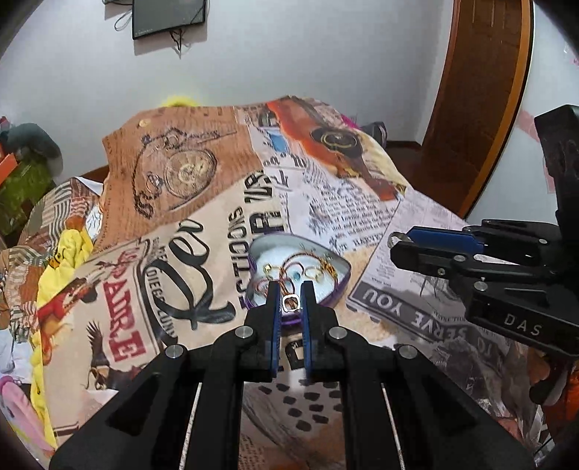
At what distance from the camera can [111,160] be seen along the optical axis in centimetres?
43.5

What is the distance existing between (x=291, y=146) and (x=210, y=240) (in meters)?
0.38

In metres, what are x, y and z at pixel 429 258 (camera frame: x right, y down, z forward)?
(0.081, 0.014, 0.114)

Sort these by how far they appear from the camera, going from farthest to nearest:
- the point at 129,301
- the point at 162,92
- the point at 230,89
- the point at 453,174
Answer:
the point at 453,174 > the point at 230,89 > the point at 162,92 > the point at 129,301

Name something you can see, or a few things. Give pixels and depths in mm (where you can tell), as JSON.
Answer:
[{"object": "bedspread", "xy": [202, 199]}, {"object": "purple heart-shaped tin", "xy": [341, 285], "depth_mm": 202}, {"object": "small silver square-shaped ring", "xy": [291, 302]}]

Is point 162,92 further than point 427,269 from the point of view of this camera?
Yes

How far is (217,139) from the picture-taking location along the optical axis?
0.49 metres

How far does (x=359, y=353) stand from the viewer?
6.7 centimetres

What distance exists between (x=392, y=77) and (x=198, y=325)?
1939 millimetres

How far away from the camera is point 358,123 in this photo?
158.4 centimetres

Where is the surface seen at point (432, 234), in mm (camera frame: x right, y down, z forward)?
(100, 0, 137)

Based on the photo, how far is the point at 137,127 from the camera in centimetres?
43.1

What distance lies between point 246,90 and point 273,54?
27.8 centimetres

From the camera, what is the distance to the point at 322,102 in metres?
0.70

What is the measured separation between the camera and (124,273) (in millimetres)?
212

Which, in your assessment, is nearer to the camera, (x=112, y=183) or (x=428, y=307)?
(x=428, y=307)

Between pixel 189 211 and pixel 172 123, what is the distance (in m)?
0.27

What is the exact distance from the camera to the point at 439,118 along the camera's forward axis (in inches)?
58.89
